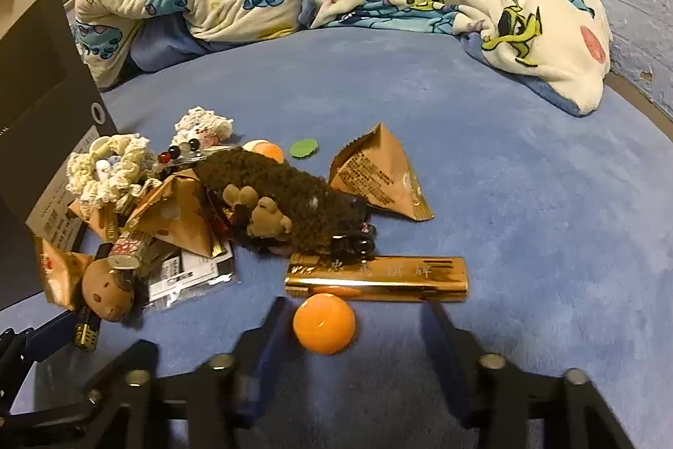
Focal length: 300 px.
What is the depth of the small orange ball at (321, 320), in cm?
11.6
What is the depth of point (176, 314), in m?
0.129
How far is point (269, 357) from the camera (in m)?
0.082
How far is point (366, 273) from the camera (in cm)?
12.6
